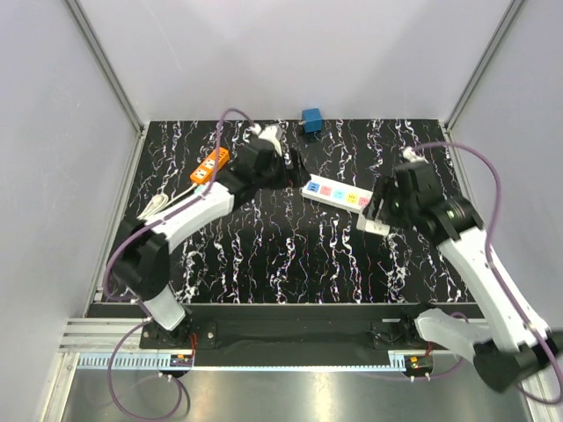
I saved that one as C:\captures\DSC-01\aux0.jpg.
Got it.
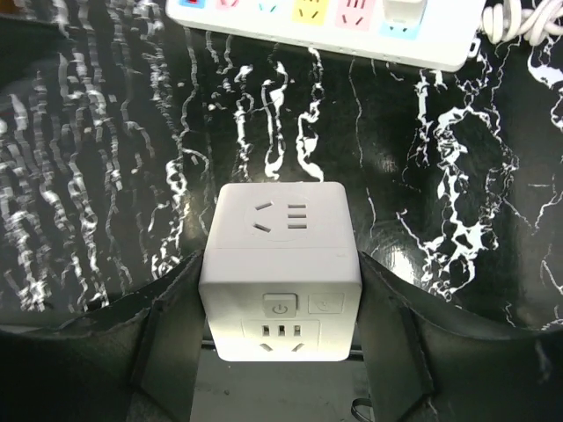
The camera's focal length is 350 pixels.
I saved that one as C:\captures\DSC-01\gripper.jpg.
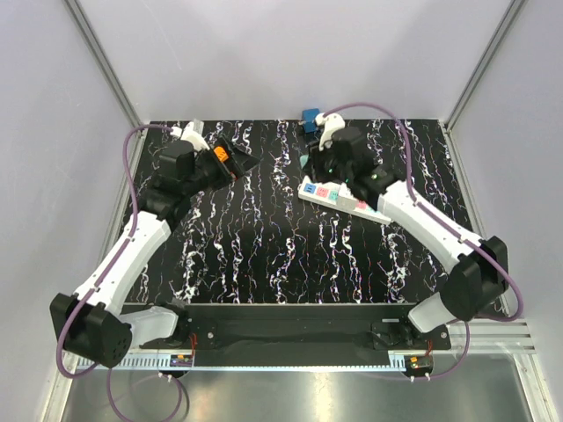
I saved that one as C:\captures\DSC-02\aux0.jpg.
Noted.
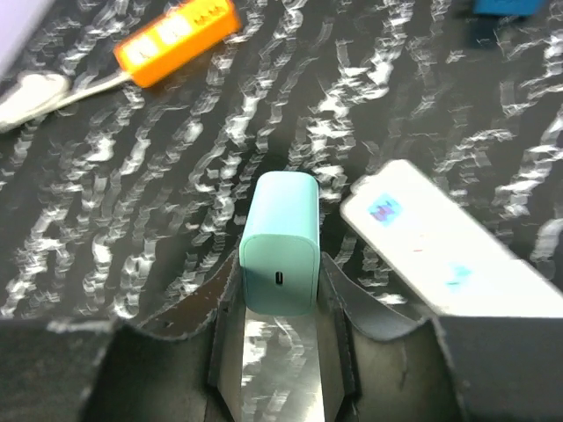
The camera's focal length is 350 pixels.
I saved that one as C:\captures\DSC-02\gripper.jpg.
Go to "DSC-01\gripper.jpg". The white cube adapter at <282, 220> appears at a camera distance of 0.14 metres.
